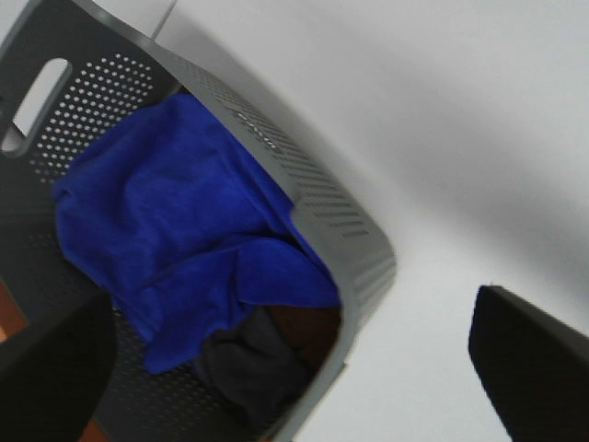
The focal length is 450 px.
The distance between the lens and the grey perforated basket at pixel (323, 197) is 0.37 m.
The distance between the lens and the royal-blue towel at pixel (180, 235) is 0.46 m.
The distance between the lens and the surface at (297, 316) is 0.42 m.
